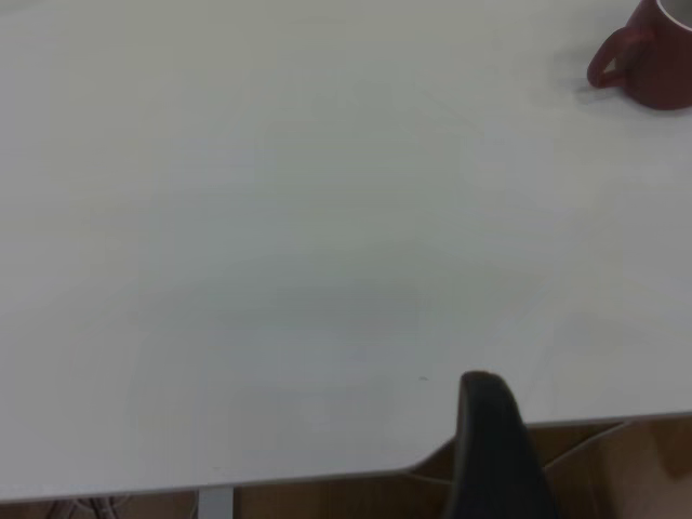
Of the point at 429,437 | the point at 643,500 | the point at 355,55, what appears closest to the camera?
the point at 429,437

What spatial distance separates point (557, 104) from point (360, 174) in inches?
7.35

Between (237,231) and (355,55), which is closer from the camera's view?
(237,231)

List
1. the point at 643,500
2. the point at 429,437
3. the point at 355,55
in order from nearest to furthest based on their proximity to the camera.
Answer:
the point at 429,437
the point at 355,55
the point at 643,500

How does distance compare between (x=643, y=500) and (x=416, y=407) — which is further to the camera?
(x=643, y=500)

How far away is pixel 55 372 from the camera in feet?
1.57

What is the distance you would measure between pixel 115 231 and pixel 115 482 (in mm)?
194

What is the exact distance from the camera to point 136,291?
507mm

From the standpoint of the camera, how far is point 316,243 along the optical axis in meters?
0.52

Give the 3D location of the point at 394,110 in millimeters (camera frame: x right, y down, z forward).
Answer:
(36, -138, 581)

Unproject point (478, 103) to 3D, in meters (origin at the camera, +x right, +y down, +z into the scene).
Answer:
(0.110, -0.144, 0.584)

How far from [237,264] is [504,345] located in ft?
0.69

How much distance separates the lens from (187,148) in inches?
22.26

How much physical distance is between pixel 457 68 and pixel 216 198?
0.811 ft

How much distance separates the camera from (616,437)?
131.5 centimetres

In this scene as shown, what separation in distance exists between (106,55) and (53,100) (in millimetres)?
64

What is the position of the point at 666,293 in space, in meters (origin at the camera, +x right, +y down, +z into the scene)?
(0.235, 0.020, 0.503)

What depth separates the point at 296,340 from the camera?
0.49 metres

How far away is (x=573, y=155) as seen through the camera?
0.56 m

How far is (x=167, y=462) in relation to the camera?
0.45m

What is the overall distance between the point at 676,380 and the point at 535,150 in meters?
0.21

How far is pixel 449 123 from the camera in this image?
0.57m

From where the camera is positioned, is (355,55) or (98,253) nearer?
(98,253)
